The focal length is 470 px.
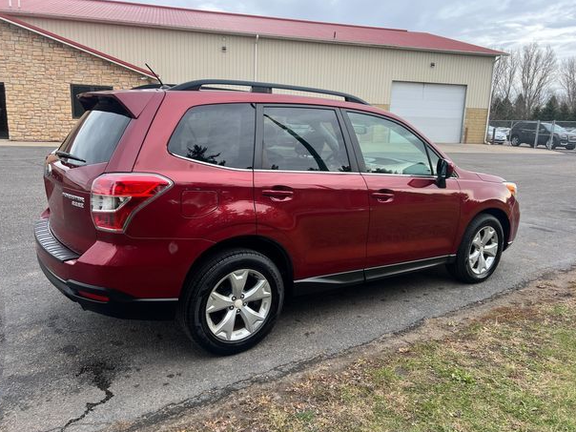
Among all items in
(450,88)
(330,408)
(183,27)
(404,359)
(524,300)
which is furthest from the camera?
(450,88)

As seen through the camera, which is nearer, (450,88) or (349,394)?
(349,394)

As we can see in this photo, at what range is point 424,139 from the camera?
4.25 m

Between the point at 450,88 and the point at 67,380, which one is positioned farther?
the point at 450,88

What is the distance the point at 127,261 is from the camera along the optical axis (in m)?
2.76

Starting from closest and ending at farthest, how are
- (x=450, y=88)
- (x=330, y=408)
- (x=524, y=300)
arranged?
(x=330, y=408) < (x=524, y=300) < (x=450, y=88)

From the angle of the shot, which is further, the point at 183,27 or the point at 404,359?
the point at 183,27

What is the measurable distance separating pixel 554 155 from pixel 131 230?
2728 cm

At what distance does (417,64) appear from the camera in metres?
27.8

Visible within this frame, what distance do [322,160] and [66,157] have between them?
184 cm

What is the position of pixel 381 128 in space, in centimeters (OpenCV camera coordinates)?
(81, -76, 406)

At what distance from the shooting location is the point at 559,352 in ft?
10.8

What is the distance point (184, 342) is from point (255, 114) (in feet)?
5.64

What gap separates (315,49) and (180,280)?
25.0 m

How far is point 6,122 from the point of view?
64.9ft

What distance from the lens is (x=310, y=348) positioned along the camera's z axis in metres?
3.37

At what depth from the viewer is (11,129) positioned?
19.5 m

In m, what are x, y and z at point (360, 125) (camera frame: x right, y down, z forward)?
(0.60, -0.75, 3.87)

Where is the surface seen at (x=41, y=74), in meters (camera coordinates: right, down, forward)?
(-10.04, -5.75, 19.19)

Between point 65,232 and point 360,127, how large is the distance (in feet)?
7.74

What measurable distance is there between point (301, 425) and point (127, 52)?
23923 mm

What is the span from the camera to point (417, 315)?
3991 millimetres

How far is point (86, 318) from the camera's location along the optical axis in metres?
3.72
